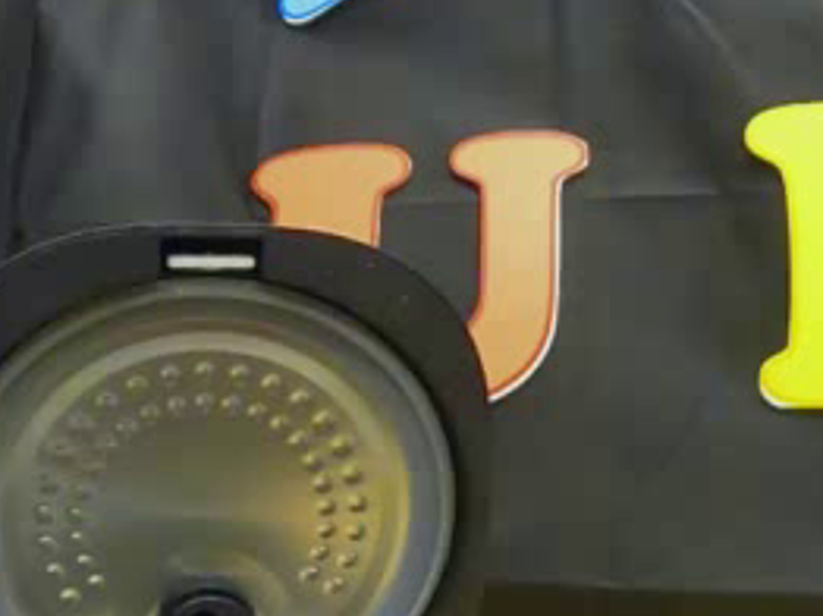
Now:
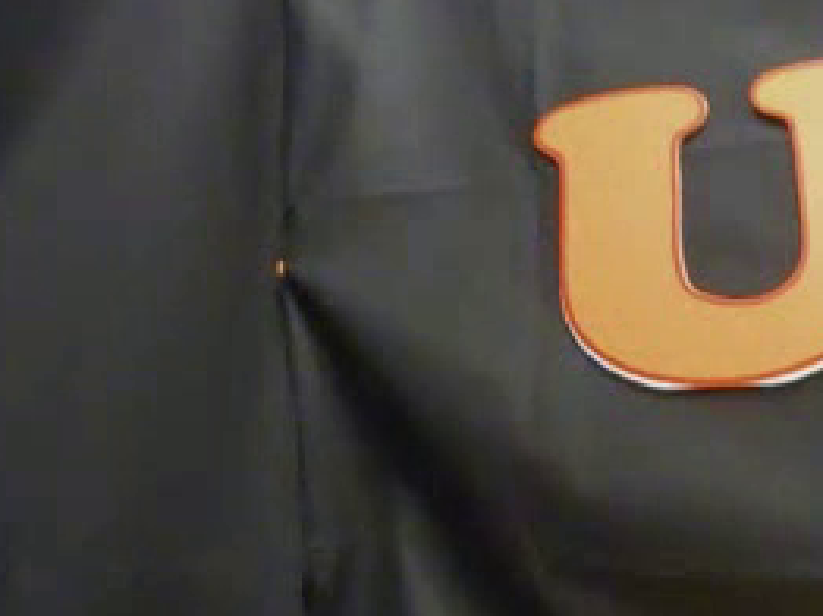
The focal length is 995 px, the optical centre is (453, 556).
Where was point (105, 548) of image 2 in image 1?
out of view
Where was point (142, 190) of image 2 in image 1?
out of view
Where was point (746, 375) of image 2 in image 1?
hidden
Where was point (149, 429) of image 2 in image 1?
out of view
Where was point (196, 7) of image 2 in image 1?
out of view
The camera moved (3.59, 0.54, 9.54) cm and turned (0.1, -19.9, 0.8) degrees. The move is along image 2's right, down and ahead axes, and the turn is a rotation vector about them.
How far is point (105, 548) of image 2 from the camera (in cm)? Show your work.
In image 1: out of view, so can't triangulate
Estimated depth ≈ 79.7 cm
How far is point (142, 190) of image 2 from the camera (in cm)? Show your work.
In image 1: out of view, so can't triangulate
Estimated depth ≈ 80.1 cm
